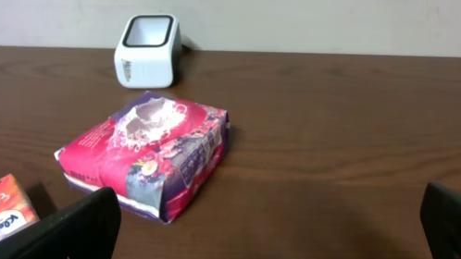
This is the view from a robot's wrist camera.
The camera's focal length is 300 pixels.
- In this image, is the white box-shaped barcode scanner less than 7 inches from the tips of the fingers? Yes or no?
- no
